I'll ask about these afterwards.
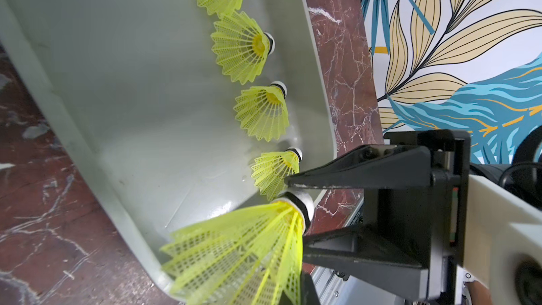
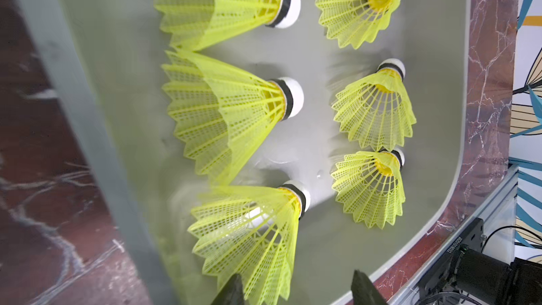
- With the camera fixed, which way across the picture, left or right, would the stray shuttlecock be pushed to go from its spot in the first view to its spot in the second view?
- Right.
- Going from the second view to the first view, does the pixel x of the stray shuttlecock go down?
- Yes.
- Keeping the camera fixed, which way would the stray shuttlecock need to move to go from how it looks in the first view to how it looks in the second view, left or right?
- Right.
